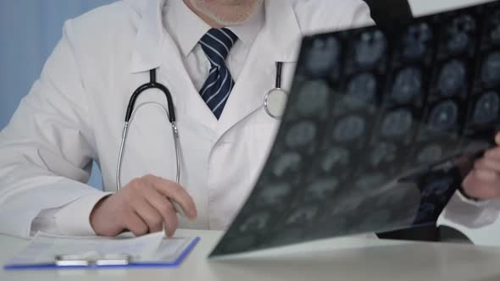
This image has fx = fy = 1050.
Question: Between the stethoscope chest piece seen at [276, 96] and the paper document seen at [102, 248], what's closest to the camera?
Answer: the paper document

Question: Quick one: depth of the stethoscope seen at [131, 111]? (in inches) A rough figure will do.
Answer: 68 in

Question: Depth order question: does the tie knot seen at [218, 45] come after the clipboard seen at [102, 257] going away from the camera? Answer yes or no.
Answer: yes

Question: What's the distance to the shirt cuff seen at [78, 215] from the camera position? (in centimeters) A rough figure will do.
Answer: 145 cm

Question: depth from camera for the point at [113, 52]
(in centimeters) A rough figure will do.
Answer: 177 cm

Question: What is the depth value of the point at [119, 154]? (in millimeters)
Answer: 1713 mm

